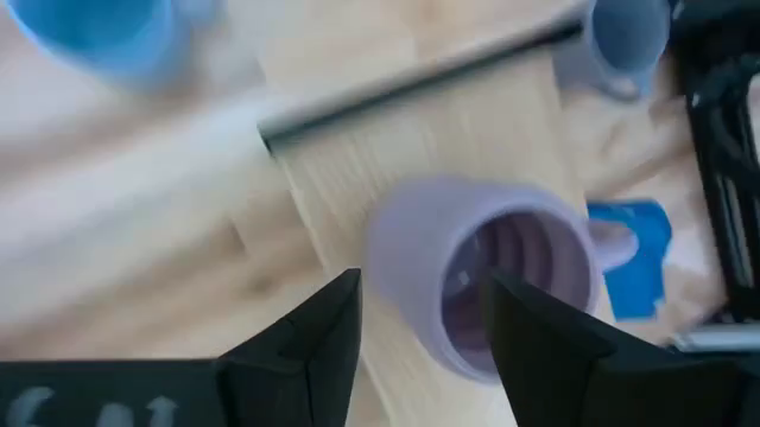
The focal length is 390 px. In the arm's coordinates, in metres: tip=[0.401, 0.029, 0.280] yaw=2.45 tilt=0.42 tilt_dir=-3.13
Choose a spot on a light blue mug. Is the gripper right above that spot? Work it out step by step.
Light blue mug: pixel (122, 36)
Going straight down, the gripper lands at: (331, 231)
Gap right in the image ≈ -0.147 m
Gap up in the image ≈ 0.154 m
Image right, in the arm's axes = (cos(yaw), sin(yaw)) = (cos(2.45), sin(2.45)) = (-0.770, 0.638)
Image up, in the arm's axes = (-sin(yaw), cos(yaw)) = (-0.638, -0.770)
Move = gap right × image right + gap up × image up = -0.147 × (-0.770, 0.638) + 0.154 × (-0.638, -0.770) = (0.015, -0.212) m
New position = tip + move = (0.401, 0.029) + (0.015, -0.212) = (0.416, -0.183) m
Length of the move = √(0.015² + (-0.212)²) = 0.213 m
Lined up (within 0.02 m)? 0.213 ≥ 0.02, so no
